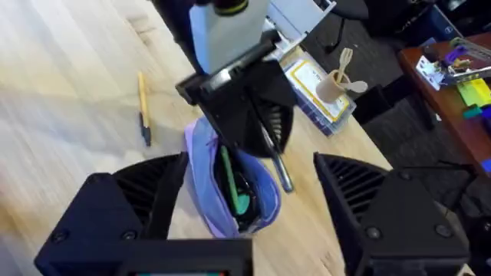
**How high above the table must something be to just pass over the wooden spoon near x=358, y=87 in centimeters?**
Around 13.2 cm.

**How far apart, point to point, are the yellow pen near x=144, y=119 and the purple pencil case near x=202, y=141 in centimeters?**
Around 11.6 cm.

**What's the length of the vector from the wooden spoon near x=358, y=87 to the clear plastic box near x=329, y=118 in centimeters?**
Around 9.5 cm.

